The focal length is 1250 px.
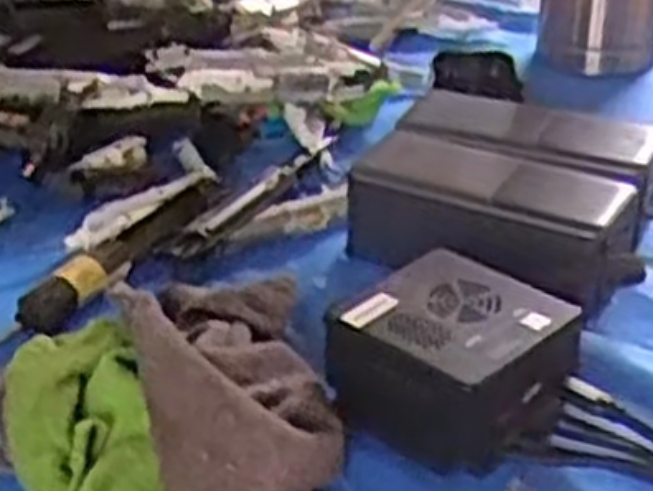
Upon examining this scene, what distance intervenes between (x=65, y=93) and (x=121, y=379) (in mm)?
235

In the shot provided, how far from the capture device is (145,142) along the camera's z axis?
70.7cm

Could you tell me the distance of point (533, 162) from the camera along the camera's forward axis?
606 millimetres

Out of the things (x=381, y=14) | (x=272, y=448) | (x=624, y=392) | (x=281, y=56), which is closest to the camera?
(x=272, y=448)

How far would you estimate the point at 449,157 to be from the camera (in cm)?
61.3

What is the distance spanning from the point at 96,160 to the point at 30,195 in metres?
0.052

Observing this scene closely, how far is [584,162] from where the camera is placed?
1.995ft

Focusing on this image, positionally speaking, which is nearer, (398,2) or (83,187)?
(83,187)

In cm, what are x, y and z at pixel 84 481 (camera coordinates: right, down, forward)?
(-9.0, 8.8, 45.7)

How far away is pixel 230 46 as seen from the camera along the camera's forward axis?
0.724m

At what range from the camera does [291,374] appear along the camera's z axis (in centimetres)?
49.9

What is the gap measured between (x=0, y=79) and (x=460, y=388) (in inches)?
13.05

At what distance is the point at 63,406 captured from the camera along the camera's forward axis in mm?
481

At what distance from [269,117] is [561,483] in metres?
0.331

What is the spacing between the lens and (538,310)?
0.499m

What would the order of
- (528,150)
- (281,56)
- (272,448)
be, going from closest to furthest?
(272,448)
(528,150)
(281,56)

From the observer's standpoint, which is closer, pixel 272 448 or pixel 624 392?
pixel 272 448

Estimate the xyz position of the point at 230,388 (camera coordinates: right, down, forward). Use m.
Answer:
(-0.037, 0.054, 0.472)

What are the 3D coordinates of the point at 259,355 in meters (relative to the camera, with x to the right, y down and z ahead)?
(-0.027, 0.044, 0.497)

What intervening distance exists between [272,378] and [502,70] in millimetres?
358

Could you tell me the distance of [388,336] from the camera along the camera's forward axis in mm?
483

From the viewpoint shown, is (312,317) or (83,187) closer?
(312,317)
